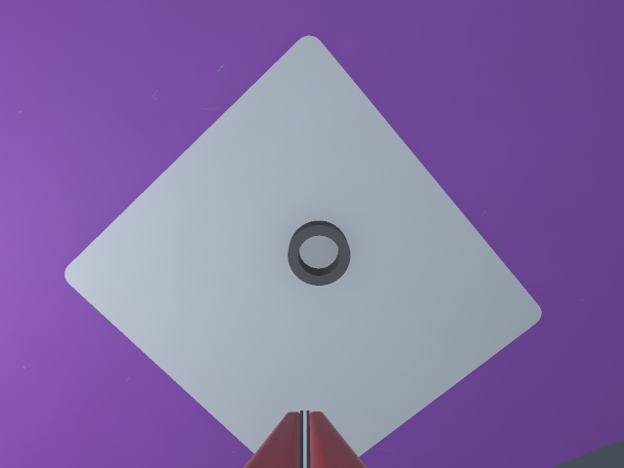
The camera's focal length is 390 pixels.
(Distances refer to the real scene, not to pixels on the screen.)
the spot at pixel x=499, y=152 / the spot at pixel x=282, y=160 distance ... 17 cm
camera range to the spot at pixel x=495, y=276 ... 33 cm
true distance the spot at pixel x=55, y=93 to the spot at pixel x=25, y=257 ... 14 cm
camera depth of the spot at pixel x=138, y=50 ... 29 cm
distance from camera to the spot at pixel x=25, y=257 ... 32 cm
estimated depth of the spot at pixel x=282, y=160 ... 30 cm
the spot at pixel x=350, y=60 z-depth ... 29 cm
